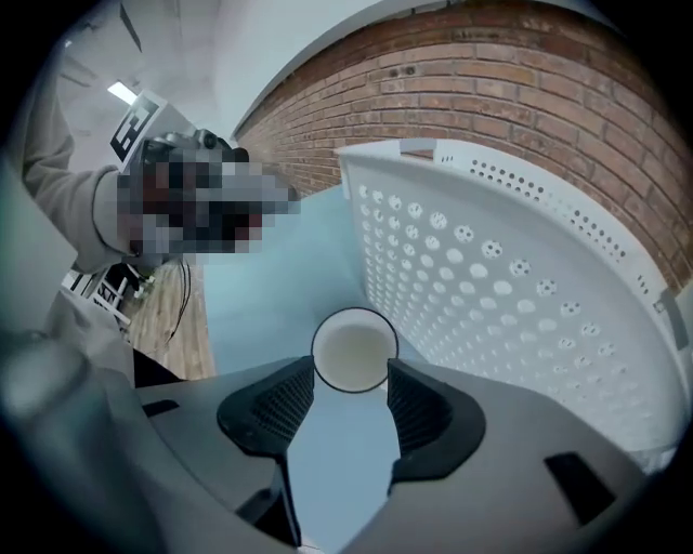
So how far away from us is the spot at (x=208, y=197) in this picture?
~91 mm
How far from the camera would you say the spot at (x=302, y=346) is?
~235 mm
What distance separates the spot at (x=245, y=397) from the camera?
~50 mm
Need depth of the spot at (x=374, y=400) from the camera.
~180 mm
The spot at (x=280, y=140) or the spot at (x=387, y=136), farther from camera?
The spot at (x=280, y=140)
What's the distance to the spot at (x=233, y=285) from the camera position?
~328 mm
